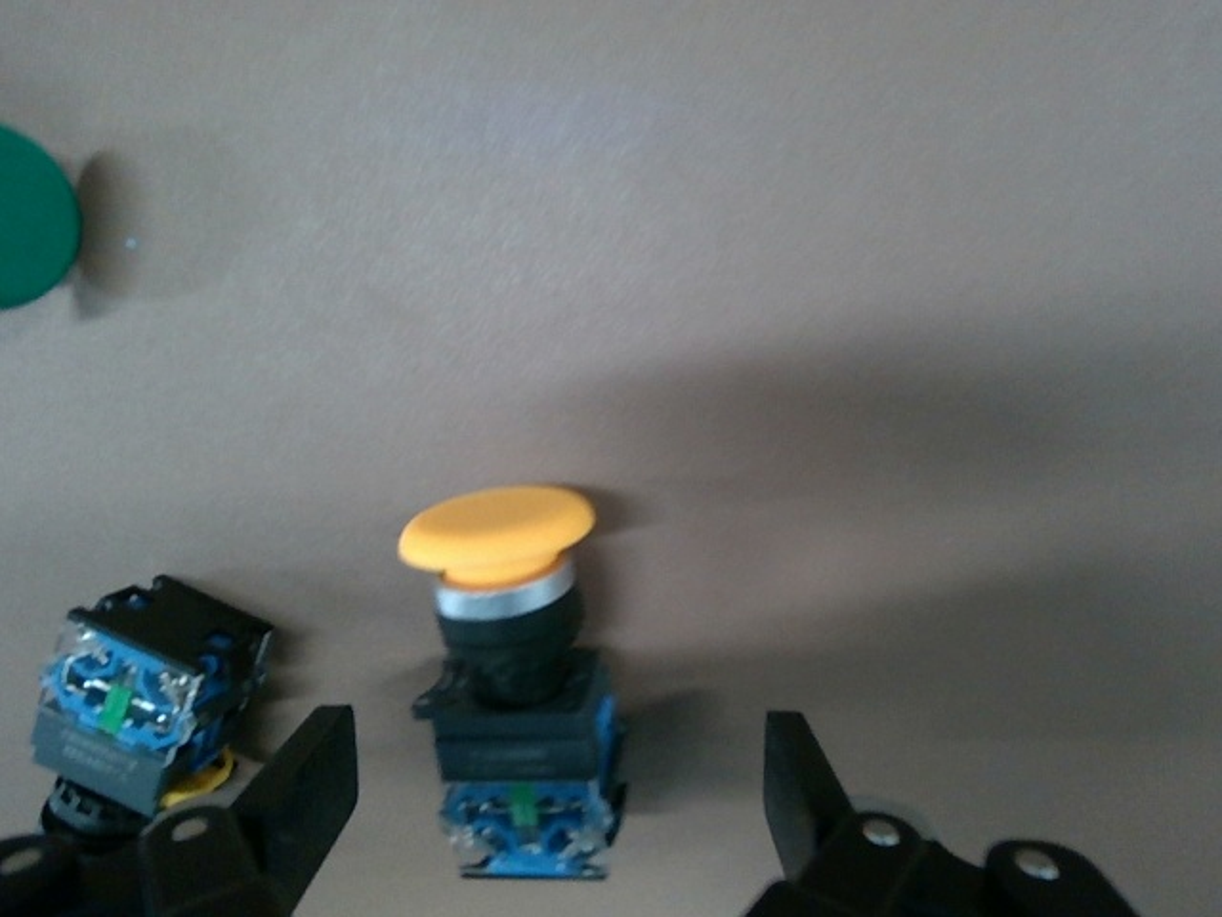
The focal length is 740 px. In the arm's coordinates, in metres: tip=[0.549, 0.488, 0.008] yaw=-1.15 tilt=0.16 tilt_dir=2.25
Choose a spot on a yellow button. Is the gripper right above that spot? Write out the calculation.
Yellow button: at (503, 660)
Spot straight below the gripper: (567, 730)
Error right in the image ≈ -0.008 m
Error up in the image ≈ 0.023 m
Image right, in the arm's axes = (cos(yaw), sin(yaw)) = (cos(-1.15), sin(-1.15)) = (0.408, -0.913)
Image up, in the arm's axes = (-sin(yaw), cos(yaw)) = (0.913, 0.408)
Move = error right × image right + error up × image up = -0.008 × (0.408, -0.913) + 0.023 × (0.913, 0.408) = (0.018, 0.017) m
Target = tip + move = (0.549, 0.488) + (0.018, 0.017) = (0.567, 0.505) m
Distance to move = √(0.018² + 0.017²) = 0.025 m
Lined up (within 0.02 m)? 0.025 ≥ 0.02, so no
